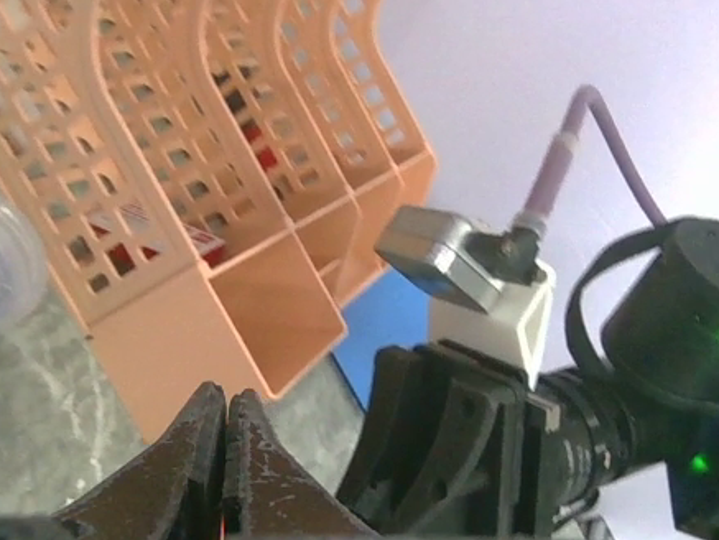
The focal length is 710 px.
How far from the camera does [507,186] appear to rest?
0.78m

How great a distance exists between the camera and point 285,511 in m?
0.08

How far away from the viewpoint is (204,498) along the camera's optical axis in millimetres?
88

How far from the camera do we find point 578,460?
0.963ft

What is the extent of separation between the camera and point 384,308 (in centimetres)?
58.6

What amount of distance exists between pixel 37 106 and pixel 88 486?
0.18 meters

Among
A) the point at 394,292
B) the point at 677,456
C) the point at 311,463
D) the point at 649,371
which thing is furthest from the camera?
the point at 394,292

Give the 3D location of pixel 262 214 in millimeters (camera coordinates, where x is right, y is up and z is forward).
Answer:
(-52, 29, 373)

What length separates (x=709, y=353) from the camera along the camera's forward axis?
295 mm

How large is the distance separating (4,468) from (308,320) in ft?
0.55

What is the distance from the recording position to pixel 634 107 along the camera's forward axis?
0.72m

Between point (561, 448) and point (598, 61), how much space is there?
1.739ft

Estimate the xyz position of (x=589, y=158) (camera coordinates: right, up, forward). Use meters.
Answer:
(0.221, 0.107, 0.743)

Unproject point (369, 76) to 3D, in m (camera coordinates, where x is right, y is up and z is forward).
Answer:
(0.005, 0.153, 0.585)

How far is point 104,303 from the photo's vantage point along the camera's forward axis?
330mm

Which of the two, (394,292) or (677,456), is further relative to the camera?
(394,292)

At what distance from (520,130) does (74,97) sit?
1.790 feet

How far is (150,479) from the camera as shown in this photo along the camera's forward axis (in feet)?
0.29

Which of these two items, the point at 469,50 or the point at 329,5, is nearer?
the point at 329,5

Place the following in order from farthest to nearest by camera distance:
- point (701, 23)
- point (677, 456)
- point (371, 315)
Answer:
point (701, 23), point (371, 315), point (677, 456)

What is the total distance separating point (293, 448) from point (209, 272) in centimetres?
17.8

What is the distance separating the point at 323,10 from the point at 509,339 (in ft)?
1.01

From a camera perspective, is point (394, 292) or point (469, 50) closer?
point (394, 292)
